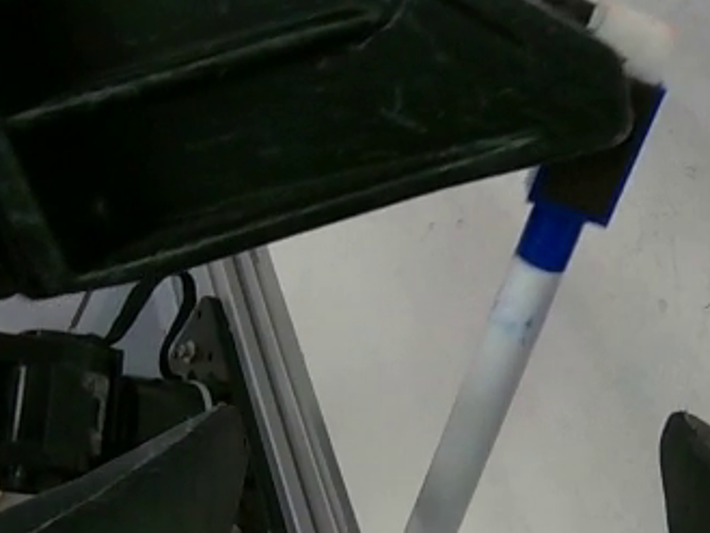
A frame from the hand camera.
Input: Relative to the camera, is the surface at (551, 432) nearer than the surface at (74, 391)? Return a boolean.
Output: True
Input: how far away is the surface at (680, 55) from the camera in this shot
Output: Approximately 297mm.
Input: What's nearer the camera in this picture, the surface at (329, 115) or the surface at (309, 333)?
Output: The surface at (329, 115).
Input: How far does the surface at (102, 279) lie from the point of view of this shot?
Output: Approximately 121mm.
